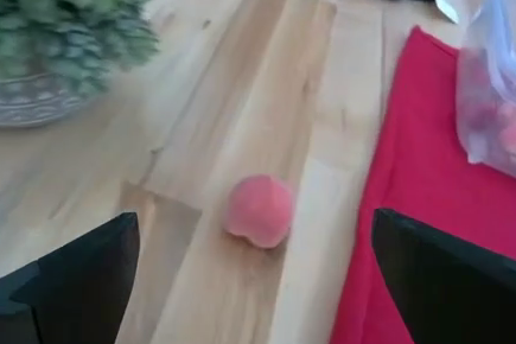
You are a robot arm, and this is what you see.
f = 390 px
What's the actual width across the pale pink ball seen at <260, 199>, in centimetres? 2.9
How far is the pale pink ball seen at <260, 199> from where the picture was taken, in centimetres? 16.9
